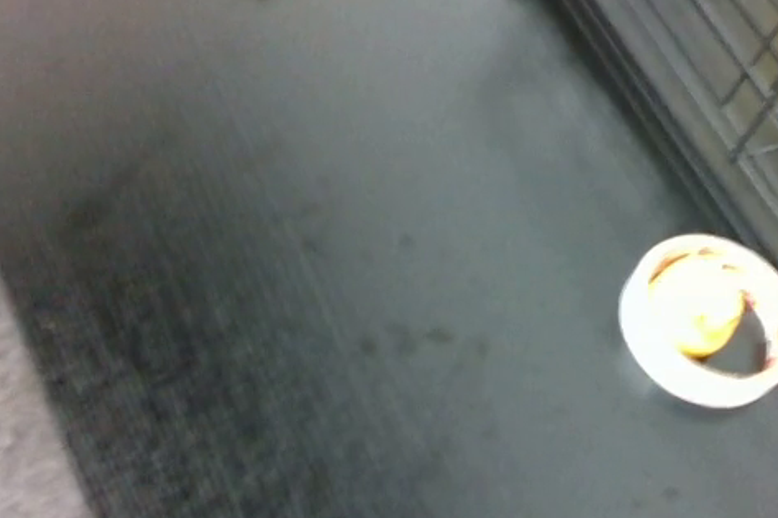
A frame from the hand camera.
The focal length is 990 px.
> If a grasp were aimed at the exact centre of this view, on which side of the tape roll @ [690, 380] would the gripper close, right or left?
A) right B) left
B)
> Which image half, left or right, should the arm drop a lid in so it shares a side with the tape roll?
A) left B) right
B)
